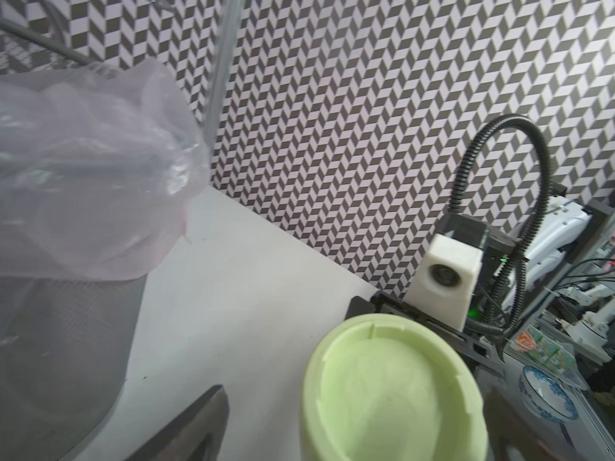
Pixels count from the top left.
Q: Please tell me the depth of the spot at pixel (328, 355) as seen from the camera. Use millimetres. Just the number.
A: 106
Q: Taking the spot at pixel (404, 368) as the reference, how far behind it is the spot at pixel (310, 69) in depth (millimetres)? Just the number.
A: 563
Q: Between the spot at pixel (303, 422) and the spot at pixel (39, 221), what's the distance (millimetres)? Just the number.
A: 125
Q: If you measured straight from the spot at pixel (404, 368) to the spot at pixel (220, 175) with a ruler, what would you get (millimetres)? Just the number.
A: 828
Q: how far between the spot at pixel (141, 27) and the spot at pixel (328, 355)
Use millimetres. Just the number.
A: 670
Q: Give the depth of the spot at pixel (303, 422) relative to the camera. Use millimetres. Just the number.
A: 91
